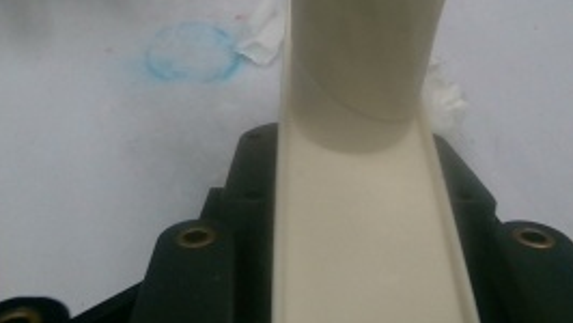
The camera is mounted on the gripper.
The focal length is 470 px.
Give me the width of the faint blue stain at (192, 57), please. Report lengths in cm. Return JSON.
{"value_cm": 4.5}
